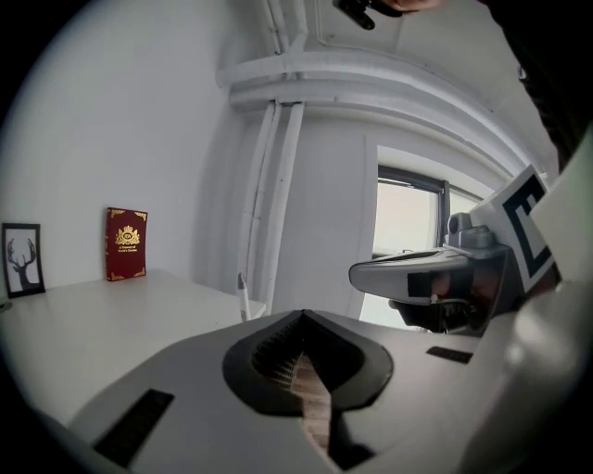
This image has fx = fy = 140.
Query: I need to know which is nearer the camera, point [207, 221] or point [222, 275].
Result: point [207, 221]
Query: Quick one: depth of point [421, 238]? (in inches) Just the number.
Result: 43.8
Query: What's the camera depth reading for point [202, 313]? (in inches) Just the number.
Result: 12.5
